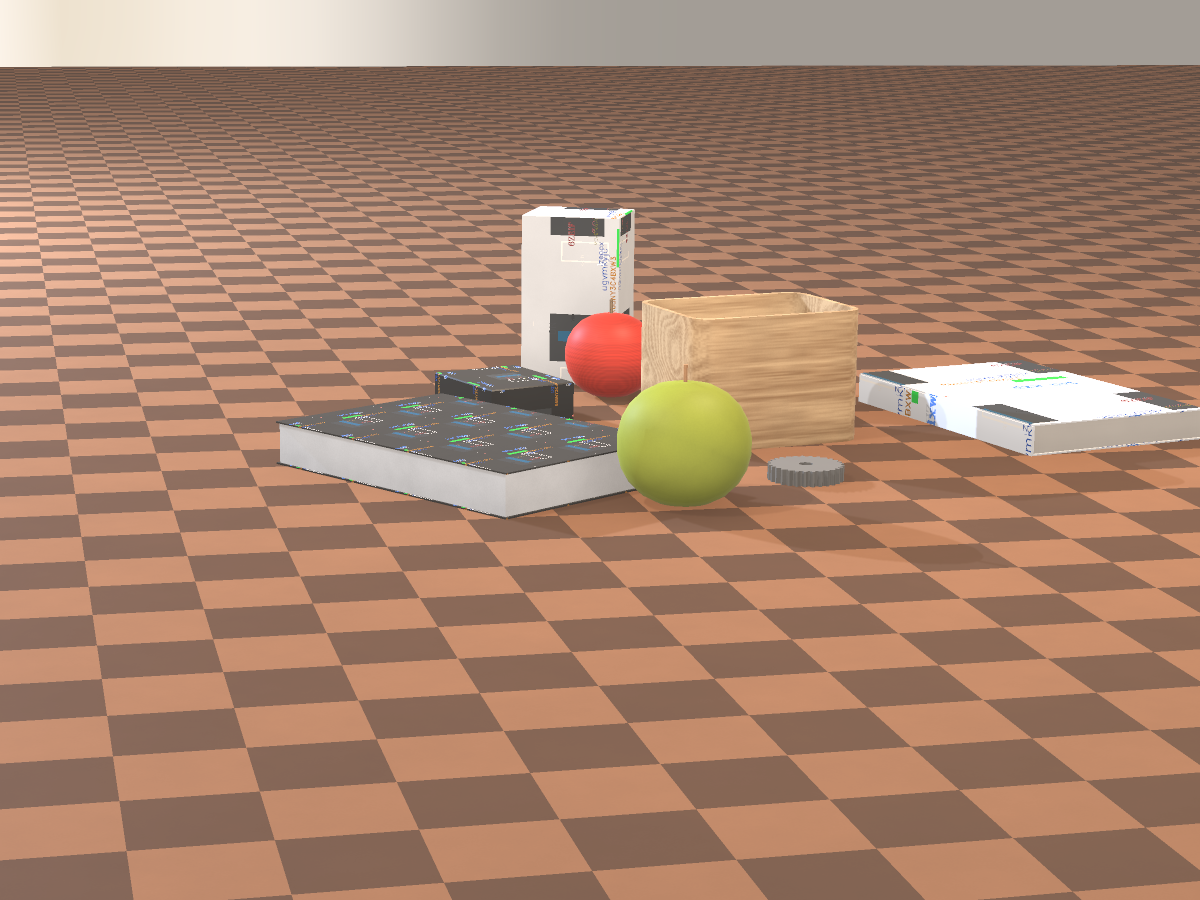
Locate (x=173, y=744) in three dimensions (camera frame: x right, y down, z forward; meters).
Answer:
(-0.178, 0.123, 1.035)

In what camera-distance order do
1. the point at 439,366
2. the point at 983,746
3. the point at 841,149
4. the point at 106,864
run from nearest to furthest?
the point at 106,864 → the point at 983,746 → the point at 439,366 → the point at 841,149

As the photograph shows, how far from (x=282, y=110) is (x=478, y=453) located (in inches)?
126.86

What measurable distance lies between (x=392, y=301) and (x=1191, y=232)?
106.8 cm

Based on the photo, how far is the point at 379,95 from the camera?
198.41 inches

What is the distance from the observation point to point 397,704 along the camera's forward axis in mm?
1092

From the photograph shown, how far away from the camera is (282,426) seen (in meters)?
1.570

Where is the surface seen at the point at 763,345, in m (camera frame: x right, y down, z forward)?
(0.107, -0.069, 1.626)

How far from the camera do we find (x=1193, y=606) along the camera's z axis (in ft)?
4.156

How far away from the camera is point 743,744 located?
41.09 inches

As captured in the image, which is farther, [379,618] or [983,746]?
[379,618]

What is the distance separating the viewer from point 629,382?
5.874 feet

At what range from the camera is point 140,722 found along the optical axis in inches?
41.86

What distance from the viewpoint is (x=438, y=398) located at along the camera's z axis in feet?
5.426

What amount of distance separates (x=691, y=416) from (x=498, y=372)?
0.337 meters

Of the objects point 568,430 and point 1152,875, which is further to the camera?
point 568,430

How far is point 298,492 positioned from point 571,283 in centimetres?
41.4
